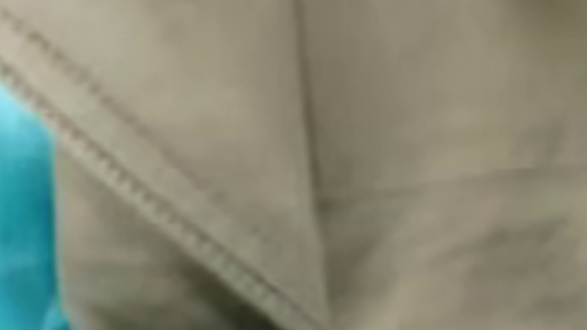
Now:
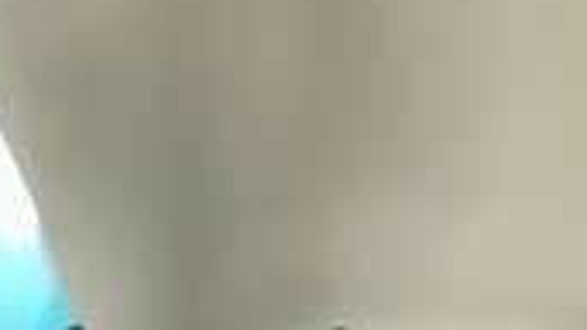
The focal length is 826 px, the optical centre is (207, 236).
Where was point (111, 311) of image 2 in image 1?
out of view
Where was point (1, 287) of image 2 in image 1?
out of view
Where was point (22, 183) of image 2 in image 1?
out of view
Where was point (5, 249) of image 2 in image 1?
out of view
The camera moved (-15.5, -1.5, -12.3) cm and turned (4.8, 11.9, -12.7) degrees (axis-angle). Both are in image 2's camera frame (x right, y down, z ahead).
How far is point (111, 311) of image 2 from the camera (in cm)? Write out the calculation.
Same point in image 1: out of view, so can't triangulate
Depth ≈ 29.5 cm
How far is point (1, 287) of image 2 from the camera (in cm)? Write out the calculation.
Same point in image 1: out of view, so can't triangulate
Depth ≈ 28.9 cm
